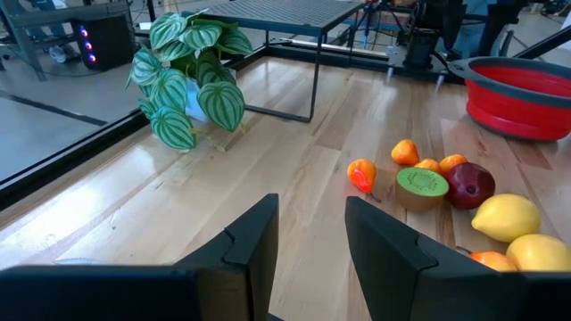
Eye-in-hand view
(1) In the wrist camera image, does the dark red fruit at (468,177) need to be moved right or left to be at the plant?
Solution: Left.
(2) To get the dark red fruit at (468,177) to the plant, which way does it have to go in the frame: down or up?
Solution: Up.
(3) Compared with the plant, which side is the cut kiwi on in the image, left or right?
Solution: Right.
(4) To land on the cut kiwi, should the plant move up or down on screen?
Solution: Down.
